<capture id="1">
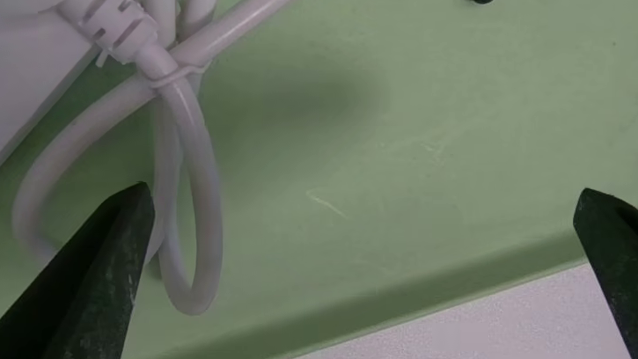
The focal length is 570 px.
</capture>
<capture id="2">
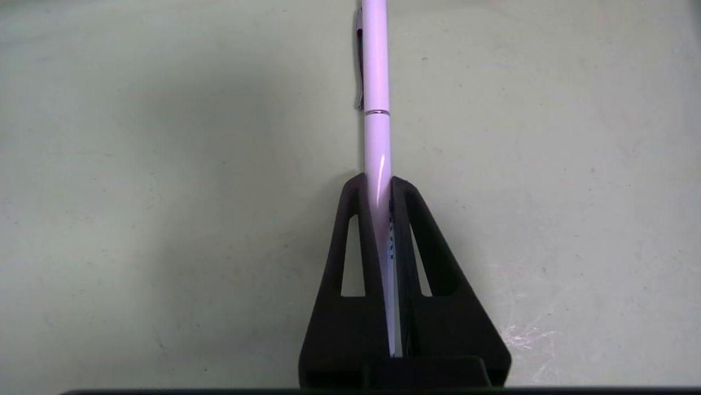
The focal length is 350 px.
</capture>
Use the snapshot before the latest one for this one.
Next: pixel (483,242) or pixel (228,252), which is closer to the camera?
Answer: pixel (228,252)
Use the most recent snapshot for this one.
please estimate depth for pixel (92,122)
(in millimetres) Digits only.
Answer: 126
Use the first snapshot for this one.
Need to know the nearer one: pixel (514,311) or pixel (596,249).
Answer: pixel (596,249)
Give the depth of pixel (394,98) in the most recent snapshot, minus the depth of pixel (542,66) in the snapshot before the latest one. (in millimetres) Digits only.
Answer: -71
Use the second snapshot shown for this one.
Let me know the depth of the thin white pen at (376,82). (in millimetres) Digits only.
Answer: 116
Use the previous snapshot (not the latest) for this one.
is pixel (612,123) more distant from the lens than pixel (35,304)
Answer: Yes.
